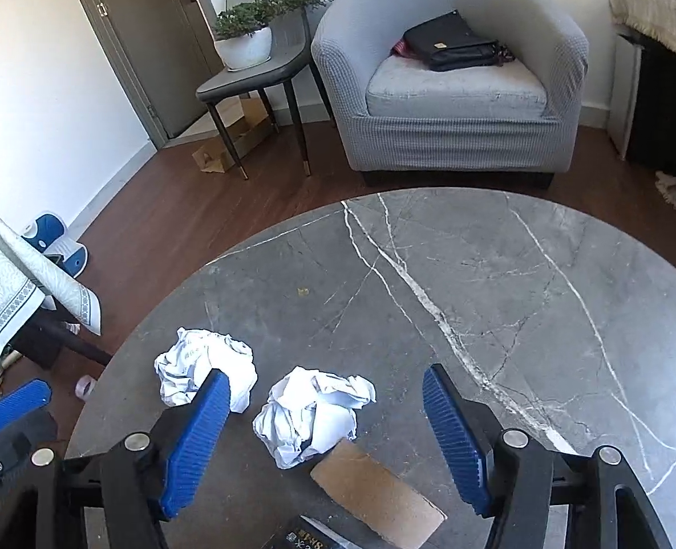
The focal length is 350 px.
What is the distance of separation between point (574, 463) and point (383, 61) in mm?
1172

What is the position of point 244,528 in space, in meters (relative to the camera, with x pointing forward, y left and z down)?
(0.137, 0.046, 0.127)

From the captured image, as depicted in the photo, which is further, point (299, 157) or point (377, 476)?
point (299, 157)

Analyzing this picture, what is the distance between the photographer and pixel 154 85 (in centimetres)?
185.6

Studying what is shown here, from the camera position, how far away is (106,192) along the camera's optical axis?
5.703 ft

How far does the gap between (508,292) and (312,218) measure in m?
0.16

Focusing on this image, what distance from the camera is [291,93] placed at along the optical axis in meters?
1.08

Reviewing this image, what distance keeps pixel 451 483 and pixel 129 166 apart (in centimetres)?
234.5

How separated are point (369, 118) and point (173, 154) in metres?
1.54

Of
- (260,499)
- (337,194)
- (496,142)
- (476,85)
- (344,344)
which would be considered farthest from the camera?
(337,194)

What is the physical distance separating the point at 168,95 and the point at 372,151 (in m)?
1.84

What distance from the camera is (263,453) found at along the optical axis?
0.16 metres

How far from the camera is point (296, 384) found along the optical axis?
133 mm

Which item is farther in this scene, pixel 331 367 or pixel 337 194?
pixel 337 194

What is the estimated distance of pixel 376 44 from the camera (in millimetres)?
911

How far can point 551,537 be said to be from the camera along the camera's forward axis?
101 mm

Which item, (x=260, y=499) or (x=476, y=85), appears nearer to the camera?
(x=260, y=499)

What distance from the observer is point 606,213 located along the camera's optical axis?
840 millimetres

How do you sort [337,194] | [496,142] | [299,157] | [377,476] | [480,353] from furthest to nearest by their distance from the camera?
[299,157], [337,194], [496,142], [480,353], [377,476]

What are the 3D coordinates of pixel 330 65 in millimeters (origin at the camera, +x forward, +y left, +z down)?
(753, 14, -515)

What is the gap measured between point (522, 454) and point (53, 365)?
58.23 inches

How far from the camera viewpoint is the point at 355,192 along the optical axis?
1.16 m

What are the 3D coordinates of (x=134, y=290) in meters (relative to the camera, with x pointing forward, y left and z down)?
(1.123, 0.740, 0.057)
